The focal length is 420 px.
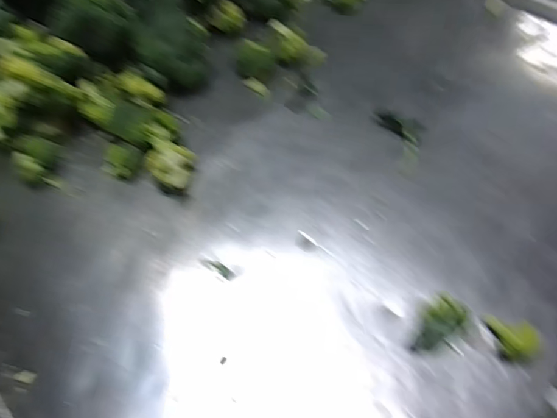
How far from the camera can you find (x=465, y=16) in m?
0.824

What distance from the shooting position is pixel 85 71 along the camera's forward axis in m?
0.657

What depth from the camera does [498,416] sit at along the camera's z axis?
17.22 inches

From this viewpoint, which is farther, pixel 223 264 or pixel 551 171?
pixel 551 171

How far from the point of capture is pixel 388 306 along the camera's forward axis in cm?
50.6

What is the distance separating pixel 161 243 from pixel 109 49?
353mm

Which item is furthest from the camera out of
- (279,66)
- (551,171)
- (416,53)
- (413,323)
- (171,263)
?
(416,53)

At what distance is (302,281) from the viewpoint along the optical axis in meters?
0.531

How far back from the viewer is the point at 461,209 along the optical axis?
1.888 feet

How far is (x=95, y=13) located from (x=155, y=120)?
0.649 ft

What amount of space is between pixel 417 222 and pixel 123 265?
394mm

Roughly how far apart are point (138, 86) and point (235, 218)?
28.8cm

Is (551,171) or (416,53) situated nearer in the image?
(551,171)

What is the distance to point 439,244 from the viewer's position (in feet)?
1.794

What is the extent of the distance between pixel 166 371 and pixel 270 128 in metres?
0.384

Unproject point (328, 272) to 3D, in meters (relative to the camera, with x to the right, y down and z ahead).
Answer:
(0.063, 0.081, 0.537)

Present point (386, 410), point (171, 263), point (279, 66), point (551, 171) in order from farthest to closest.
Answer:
1. point (279, 66)
2. point (551, 171)
3. point (171, 263)
4. point (386, 410)

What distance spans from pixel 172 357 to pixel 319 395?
174 mm

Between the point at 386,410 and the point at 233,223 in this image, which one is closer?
the point at 386,410

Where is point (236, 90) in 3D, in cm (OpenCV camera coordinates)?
(-7.3, -20.3, 71.4)

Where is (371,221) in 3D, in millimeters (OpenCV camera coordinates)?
(124, 17, 568)

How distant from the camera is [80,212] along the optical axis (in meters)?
0.591

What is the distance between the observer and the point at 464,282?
1.688 feet
